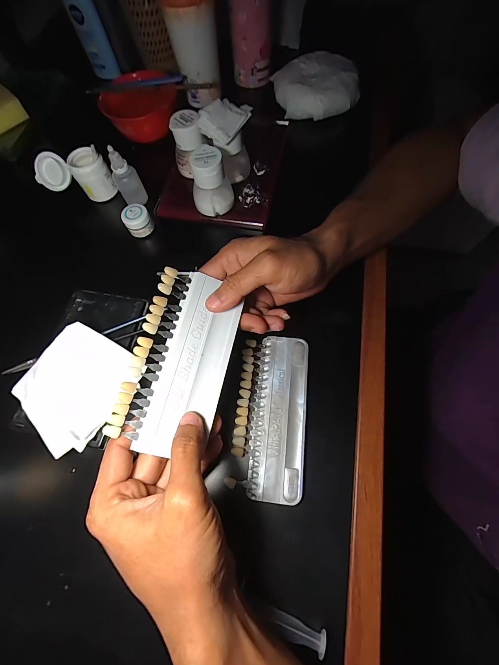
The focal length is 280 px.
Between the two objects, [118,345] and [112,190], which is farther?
[112,190]

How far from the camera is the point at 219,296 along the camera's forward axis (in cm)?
23.9

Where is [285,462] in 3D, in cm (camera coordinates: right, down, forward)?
(3.2, 11.6, 25.2)

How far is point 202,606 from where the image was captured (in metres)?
0.16

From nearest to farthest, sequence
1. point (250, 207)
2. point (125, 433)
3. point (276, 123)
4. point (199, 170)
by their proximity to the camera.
point (125, 433) → point (199, 170) → point (250, 207) → point (276, 123)

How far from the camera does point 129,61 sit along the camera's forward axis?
1.638ft

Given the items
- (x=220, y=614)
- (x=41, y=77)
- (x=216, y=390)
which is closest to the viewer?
(x=220, y=614)

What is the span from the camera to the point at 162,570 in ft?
0.52

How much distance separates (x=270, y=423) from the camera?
0.867 ft

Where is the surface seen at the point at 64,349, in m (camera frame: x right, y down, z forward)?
(-0.178, 0.016, 0.272)

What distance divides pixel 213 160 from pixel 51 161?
0.22 m

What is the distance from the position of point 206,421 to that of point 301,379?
107mm

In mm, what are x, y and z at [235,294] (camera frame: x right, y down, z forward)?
(-12, -32, 234)

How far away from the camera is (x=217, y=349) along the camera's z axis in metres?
0.24

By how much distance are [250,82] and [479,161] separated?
378mm

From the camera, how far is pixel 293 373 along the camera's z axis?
28.2 cm

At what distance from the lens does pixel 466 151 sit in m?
0.29

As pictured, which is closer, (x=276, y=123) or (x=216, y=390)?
(x=216, y=390)

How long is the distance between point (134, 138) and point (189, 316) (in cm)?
33.9

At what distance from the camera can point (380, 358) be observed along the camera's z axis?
28.4cm

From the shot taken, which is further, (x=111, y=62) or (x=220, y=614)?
(x=111, y=62)

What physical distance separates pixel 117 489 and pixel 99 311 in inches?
7.43

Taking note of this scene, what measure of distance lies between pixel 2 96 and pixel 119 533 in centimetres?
64.7
